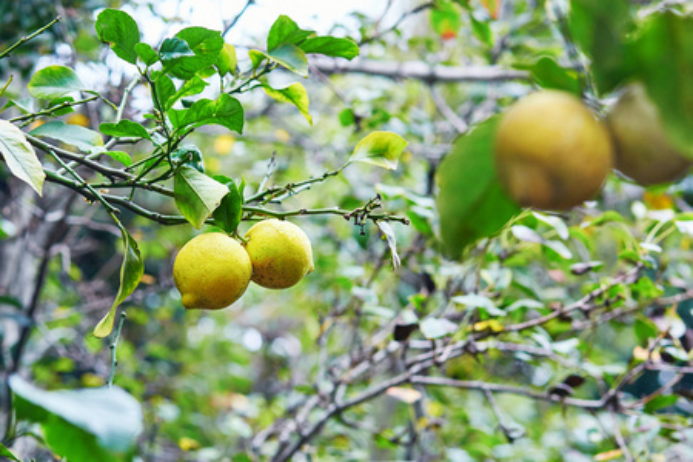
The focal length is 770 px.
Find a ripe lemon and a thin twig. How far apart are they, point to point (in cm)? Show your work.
Ripe lemon: at (552, 151), depth ≈ 39.8 cm
Thin twig: at (114, 348), depth ≈ 65.9 cm
Offset across the image ≈ 33.7 cm
Depth offset = 65.9 − 39.8 = 26.1 cm
Total distance = √(offset across the image² + depth offset²) = √(33.7² + 26.1²) = 42.6 cm
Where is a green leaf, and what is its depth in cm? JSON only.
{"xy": [472, 191], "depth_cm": 43.0}
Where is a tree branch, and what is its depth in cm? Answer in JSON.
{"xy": [418, 71], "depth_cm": 163.2}
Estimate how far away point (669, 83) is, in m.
0.382
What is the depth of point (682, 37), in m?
0.384
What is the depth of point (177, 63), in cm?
64.7
